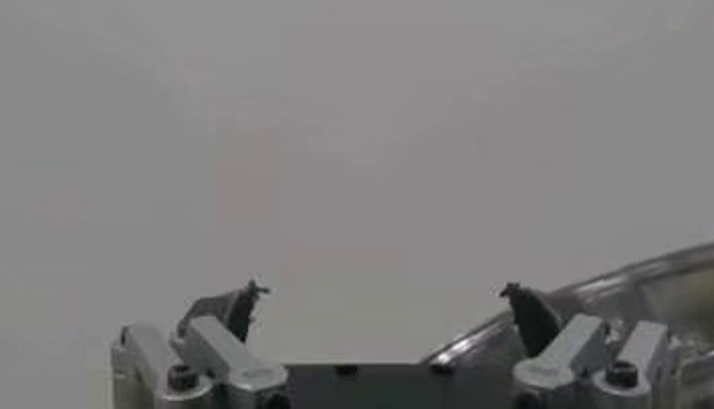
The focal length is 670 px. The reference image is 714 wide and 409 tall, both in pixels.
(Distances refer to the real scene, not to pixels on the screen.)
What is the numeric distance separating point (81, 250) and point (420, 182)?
0.369 metres

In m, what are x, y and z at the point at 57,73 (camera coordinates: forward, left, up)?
(0.683, 0.316, 0.138)

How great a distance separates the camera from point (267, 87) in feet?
2.380

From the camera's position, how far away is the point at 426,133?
760mm

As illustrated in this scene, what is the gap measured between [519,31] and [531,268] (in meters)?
0.283

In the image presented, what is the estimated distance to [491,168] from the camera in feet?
2.533

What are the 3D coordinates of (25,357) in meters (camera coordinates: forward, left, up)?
(0.674, 0.334, -0.152)

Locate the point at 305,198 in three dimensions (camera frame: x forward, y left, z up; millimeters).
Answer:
(728, 57, 8)

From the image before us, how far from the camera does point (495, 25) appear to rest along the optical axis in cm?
78.4

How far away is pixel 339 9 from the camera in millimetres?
746

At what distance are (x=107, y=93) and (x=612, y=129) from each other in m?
0.588

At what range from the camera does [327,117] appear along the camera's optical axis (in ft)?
2.420

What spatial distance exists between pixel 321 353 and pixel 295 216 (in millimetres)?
148

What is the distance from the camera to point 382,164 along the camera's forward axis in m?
0.747

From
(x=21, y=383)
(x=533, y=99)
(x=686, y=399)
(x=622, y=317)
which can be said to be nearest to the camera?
(x=686, y=399)

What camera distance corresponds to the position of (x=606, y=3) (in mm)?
820

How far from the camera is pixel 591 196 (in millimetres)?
793

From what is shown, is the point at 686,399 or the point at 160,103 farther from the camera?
the point at 160,103

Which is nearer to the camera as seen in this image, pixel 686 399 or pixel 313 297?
pixel 686 399

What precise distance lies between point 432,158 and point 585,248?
0.691 feet

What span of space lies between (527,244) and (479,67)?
0.702 ft

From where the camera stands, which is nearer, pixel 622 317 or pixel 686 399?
pixel 686 399

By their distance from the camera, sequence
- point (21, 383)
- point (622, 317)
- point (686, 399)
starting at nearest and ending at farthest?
point (686, 399), point (622, 317), point (21, 383)
